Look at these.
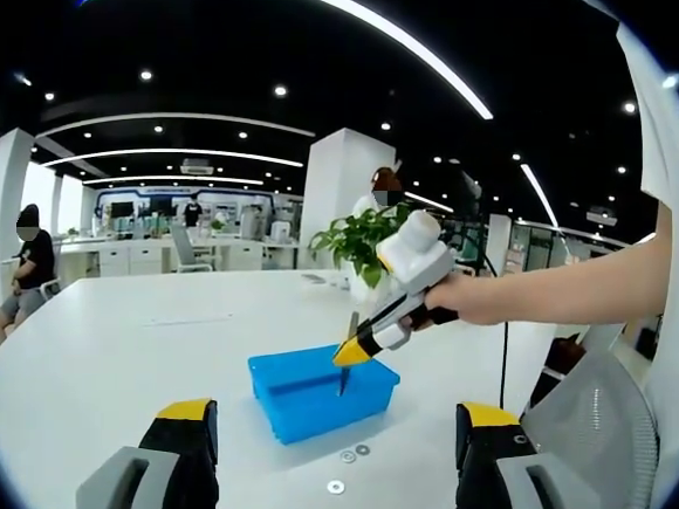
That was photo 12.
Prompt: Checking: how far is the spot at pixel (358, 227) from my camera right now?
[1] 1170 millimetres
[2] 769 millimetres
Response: 2

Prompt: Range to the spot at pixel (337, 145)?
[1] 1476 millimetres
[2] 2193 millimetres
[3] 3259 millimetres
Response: 3

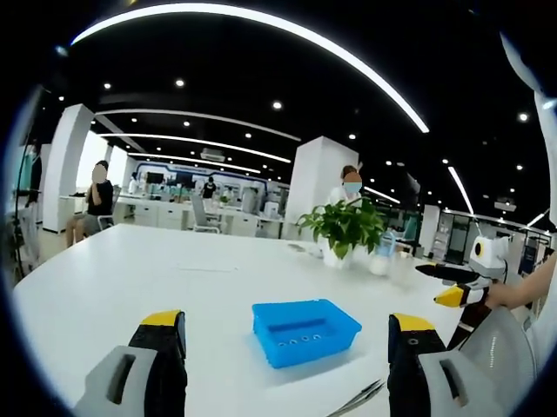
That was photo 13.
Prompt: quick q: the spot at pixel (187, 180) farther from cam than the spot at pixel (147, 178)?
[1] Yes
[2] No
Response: 1

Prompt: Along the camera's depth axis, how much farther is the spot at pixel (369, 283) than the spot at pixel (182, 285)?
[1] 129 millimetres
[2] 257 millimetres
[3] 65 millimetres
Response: 2

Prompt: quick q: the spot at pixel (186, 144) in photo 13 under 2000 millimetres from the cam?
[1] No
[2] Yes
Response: 1

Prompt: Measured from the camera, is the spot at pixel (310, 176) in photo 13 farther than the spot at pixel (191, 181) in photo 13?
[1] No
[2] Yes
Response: 1

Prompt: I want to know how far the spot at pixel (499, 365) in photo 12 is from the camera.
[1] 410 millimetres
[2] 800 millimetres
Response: 1

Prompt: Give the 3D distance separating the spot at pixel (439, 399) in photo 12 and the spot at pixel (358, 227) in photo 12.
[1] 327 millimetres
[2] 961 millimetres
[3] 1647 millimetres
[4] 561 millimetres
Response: 4

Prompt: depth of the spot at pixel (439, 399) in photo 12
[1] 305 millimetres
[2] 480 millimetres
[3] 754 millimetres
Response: 1

